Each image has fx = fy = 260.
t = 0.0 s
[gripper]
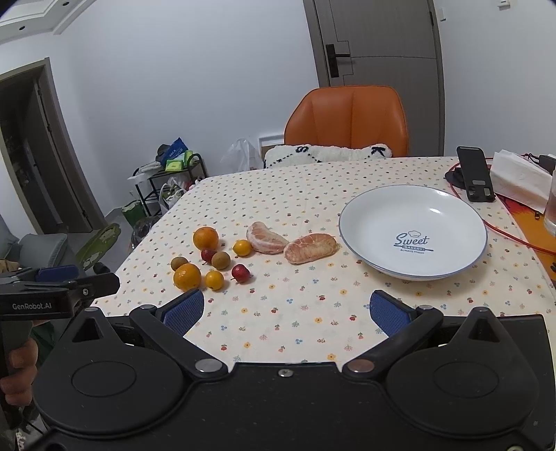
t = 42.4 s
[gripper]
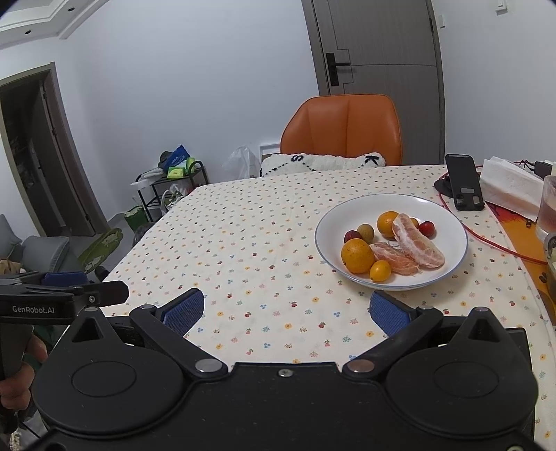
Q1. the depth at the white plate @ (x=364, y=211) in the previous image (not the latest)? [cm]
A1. 37.5 cm

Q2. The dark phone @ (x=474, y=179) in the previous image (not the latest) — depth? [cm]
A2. 38.4 cm

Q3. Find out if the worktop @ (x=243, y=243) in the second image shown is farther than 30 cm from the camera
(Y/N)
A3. Y

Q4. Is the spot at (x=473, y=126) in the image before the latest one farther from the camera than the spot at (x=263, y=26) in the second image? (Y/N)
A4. N

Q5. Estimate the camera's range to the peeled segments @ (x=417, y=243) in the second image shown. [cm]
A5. 28.3 cm

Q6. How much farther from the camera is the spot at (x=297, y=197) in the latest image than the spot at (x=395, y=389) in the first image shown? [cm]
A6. 48.8 cm

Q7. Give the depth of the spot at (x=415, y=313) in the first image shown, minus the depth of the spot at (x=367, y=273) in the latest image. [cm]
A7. -21.5 cm

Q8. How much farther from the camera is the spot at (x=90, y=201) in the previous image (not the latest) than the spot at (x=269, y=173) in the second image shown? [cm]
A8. 121.5 cm

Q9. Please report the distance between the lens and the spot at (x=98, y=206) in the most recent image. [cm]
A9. 225.3 cm

